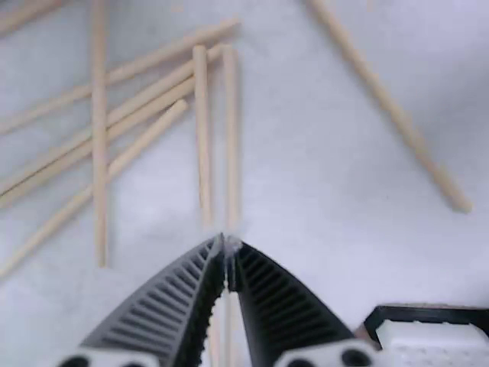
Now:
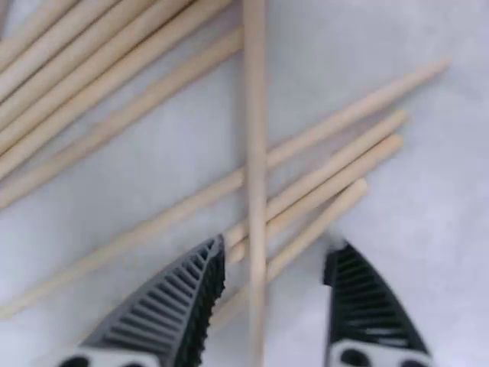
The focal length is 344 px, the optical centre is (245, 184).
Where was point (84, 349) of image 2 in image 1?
on the gripper
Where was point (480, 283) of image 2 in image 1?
[276, 204]
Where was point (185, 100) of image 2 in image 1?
[61, 19]
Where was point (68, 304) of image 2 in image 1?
out of view
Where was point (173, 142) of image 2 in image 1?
[49, 52]
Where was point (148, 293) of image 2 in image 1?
on the gripper
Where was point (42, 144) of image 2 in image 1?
out of view
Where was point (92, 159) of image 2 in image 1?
out of view
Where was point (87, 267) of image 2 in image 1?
out of view
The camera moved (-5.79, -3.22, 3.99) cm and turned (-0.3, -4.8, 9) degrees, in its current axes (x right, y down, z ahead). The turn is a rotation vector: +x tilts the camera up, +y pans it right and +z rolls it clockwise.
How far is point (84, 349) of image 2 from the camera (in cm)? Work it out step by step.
Match in image 1: it moves with the camera, so can't triangulate
Depth ≈ 7.8 cm
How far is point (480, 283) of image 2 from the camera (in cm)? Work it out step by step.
Match in image 1: (276, 204)
Lens distortion: small
Without the rotation = (276, 204) rotated by (0.3, 4.8, -9) degrees = (308, 195)
Disparity in x = 308 - 480 = -172 px
Pixels from centre = 308 - 245 = 63 px
Depth = (focal length * move right - pixels from centre * move ahead) / disparity = (344 * (-5.79) - 63 * 3.99) / (-172) = (-1991.76 - 251.37) / (-172) = -2243.13 / (-172) = 13.0 cm
